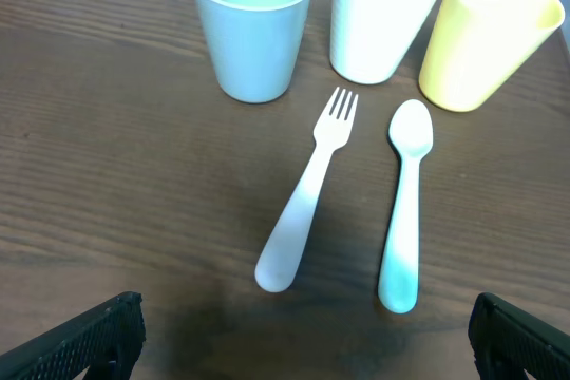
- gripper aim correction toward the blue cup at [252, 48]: Left 3cm, then up 6cm.
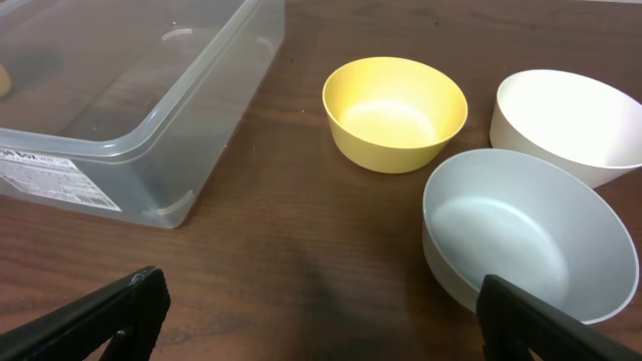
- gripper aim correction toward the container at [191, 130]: Left 8cm, then up 1cm.
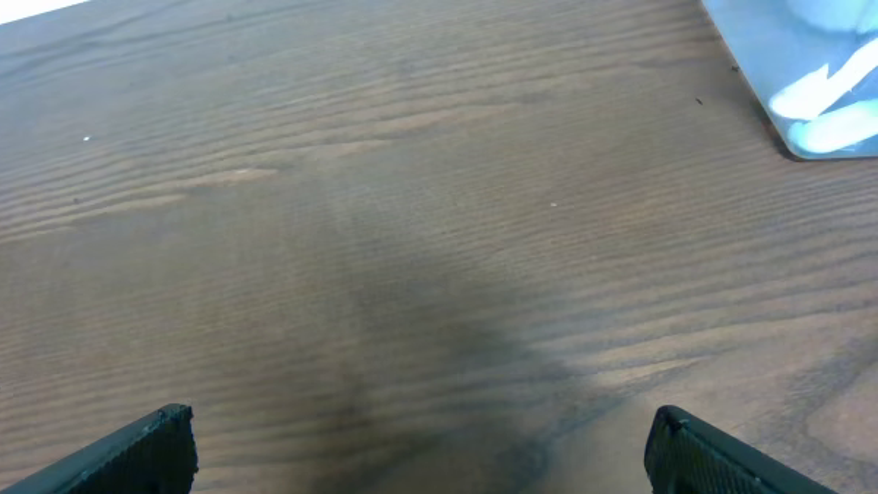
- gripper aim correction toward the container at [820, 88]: Right 21cm, then up 5cm.
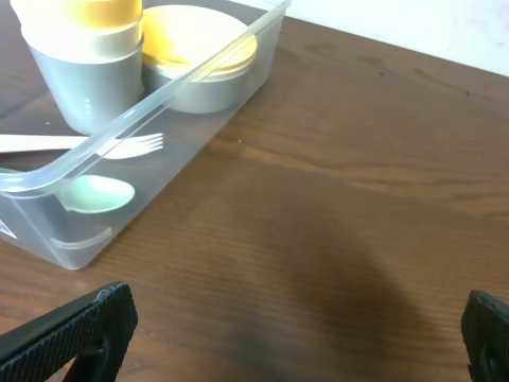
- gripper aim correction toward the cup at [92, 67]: Left 14cm, then up 5cm.
